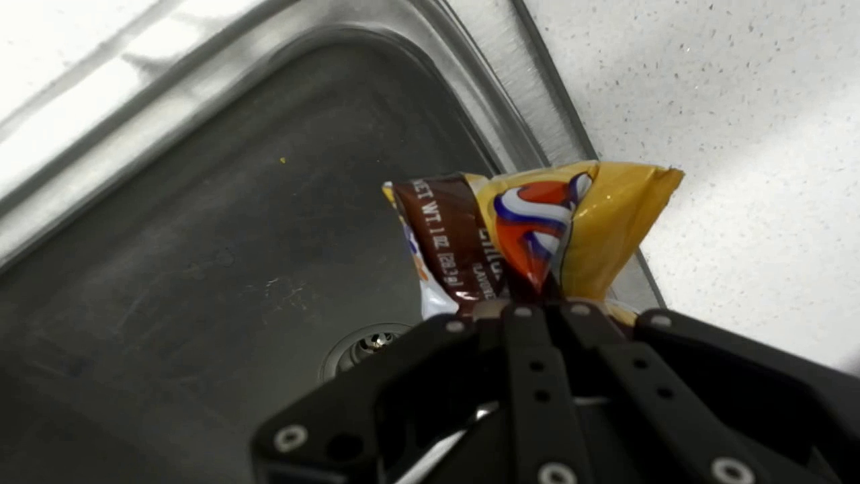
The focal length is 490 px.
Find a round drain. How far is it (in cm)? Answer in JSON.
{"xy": [365, 341], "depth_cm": 46.0}
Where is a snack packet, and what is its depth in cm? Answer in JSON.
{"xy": [560, 220], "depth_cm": 14.5}
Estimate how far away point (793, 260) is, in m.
0.36
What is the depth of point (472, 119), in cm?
25.2
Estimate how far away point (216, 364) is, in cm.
42.3
